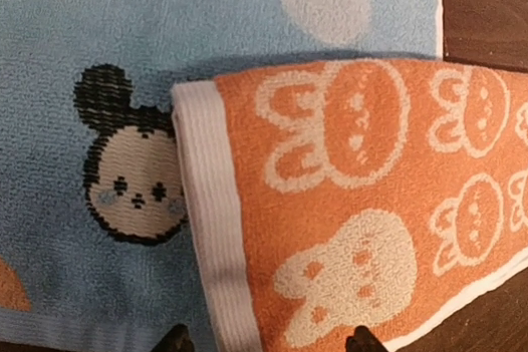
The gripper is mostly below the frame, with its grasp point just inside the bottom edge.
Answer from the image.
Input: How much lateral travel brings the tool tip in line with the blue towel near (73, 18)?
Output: Close to 2.7 in to the left.
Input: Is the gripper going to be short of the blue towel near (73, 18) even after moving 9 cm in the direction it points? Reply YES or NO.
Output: NO
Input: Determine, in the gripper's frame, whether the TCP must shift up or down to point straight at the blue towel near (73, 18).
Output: Move up.
